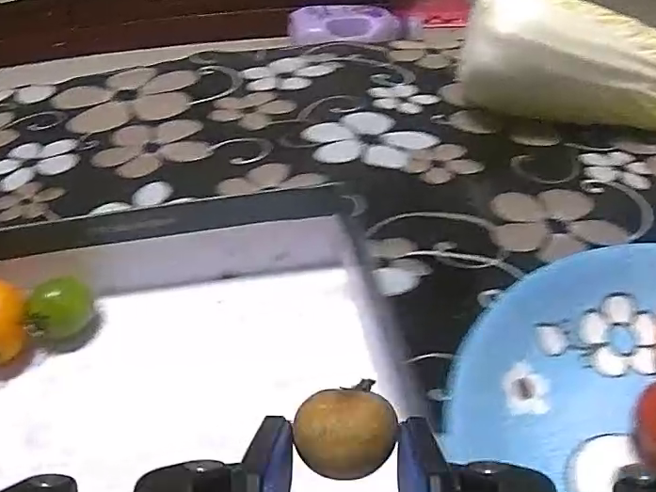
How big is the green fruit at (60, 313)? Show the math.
True size ≈ 2.7 cm
Edge pixels: (53, 278), (67, 341)
Size in pixels = √((67 − 53)² + (341 − 278)²) = 65 px
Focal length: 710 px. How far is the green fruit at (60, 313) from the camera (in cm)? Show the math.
Distance from the camera = focal length × true size ÷ size in pixels = 710 × 2.7 ÷ 65 = 29.5 cm
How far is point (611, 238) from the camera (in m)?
0.35
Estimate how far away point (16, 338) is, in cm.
26.6
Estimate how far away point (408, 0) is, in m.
1.91
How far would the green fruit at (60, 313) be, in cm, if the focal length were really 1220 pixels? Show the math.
Distance from the camera = focal length × true size ÷ size in pixels = 1220 × 2.7 ÷ 65 = 50.7 cm
